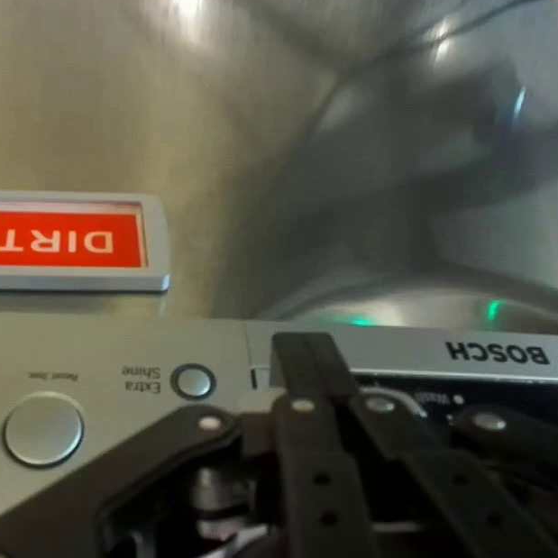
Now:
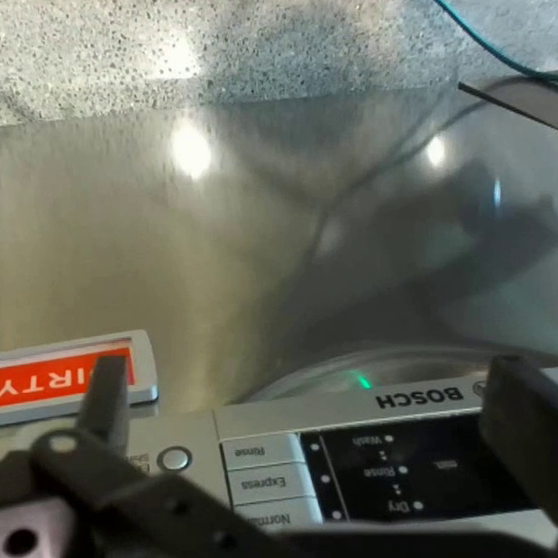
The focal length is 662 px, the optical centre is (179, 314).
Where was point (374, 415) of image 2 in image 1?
[443, 366]
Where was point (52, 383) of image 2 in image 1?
[35, 244]
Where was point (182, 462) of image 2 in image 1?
[203, 388]
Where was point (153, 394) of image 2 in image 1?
[164, 284]
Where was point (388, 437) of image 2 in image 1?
[457, 398]
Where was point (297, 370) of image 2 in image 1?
[339, 283]
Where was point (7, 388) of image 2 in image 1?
out of view
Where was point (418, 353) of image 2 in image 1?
[479, 288]
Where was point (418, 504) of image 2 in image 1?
hidden
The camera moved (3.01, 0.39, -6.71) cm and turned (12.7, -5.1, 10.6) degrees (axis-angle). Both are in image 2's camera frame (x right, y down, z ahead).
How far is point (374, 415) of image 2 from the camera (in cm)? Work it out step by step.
In image 1: (443, 366)
Lens distortion: small
Corrected for the turn = (443, 366) rotated by (-12.7, 5.1, -10.6) degrees = (545, 463)
Shift in x = 545 - 374 = 171 px
Pixels from centre = 545 - 179 = 366 px
Depth = (focal length · move right - pixels from centre · move ahead) / shift = (662 · 3.01 - 366 · (-6.71)) / 171 = (1992.62 - (-2455.86)) / 171 = 4448.48 / 171 = 26.0 cm
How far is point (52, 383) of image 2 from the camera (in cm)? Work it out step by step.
In image 1: (35, 244)
Lens distortion: small
Corrected for the turn = (35, 244) rotated by (-12.7, 5.1, -10.6) degrees = (98, 413)
Shift in x = 98 - 52 = 46 px
Pixels from centre = 98 - 179 = -81 px
Depth = (focal length · move right - pixels from centre · move ahead) / shift = (662 · 3.01 - (-81) · (-6.71)) / 46 = (1992.62 - 543.51) / 46 = 1449.11 / 46 = 31.5 cm
